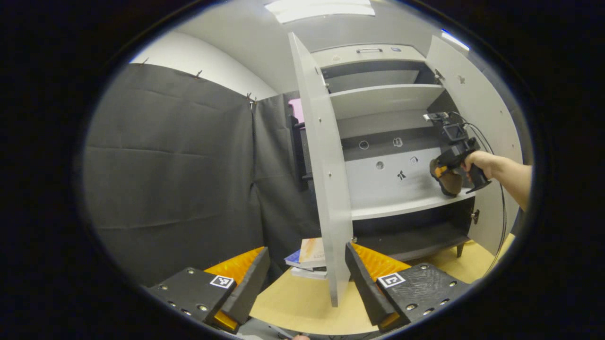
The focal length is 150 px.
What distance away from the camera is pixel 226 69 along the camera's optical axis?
1.528 meters

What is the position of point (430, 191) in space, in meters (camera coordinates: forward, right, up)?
(0.549, 0.632, -0.110)

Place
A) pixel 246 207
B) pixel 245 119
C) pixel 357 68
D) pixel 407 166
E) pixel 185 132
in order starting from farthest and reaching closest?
pixel 245 119, pixel 246 207, pixel 185 132, pixel 407 166, pixel 357 68

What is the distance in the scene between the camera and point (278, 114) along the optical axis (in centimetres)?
125.3

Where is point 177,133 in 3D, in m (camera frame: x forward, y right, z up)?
(0.675, -0.795, 0.281)

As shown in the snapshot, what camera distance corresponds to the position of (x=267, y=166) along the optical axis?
1.199 m

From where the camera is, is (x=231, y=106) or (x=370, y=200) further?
(x=231, y=106)

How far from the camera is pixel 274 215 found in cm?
114.2

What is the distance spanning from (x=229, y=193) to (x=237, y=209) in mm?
140

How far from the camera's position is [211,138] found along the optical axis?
90.5 centimetres

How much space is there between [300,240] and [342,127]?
0.976 meters

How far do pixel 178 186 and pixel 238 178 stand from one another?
0.464m

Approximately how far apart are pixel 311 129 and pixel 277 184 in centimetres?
99.7

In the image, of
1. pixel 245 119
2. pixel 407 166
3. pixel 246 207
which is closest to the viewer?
pixel 407 166

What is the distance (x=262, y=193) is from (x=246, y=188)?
0.147m

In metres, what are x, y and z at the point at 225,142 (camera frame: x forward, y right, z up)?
(1.009, -0.585, 0.254)

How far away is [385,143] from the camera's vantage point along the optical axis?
25.81 inches

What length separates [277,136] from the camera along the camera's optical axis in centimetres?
122.5

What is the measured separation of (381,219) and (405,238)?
172 mm

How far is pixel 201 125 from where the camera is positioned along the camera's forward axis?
84.1cm

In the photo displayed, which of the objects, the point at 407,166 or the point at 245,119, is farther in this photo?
the point at 245,119

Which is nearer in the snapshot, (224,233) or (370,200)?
(370,200)

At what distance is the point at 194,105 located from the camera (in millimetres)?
786
